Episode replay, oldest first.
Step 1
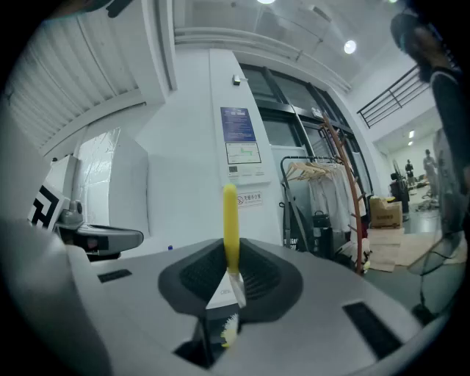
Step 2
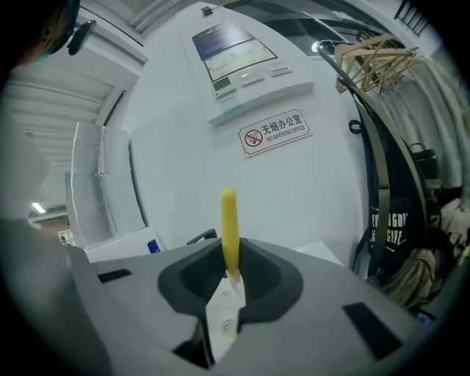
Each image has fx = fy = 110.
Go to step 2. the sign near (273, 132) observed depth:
35.7 cm
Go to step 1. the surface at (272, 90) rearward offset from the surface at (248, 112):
90.7 cm
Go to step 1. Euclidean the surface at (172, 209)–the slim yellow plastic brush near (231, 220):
83.0 cm
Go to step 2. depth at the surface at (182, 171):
46.1 cm
